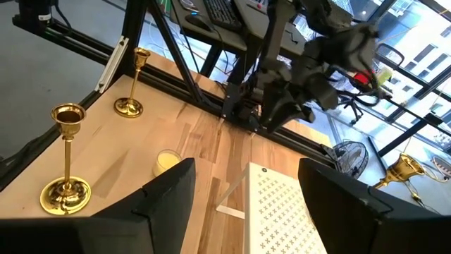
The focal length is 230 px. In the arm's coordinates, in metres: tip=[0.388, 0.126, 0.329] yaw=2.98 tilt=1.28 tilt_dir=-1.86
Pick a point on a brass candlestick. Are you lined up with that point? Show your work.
Brass candlestick: at (66, 193)
Going straight down, the gripper lands: below the picture
Error right in the picture ≈ -0.159 m
Error up in the picture ≈ 0.138 m
Picture right, in the arm's axes = (cos(yaw), sin(yaw)) = (cos(2.98), sin(2.98)) = (-0.987, 0.161)
Picture up, in the arm's axes = (-sin(yaw), cos(yaw)) = (-0.161, -0.987)
Move = error right × picture right + error up × picture up = -0.159 × (-0.987, 0.161) + 0.138 × (-0.161, -0.987) = (0.135, -0.162) m
New position = tip + move = (0.388, 0.126) + (0.135, -0.162) = (0.523, -0.036) m
Distance to move = √(0.135² + (-0.162)²) = 0.211 m
Lined up (within 0.02 m)? 0.211 ≥ 0.02, so no
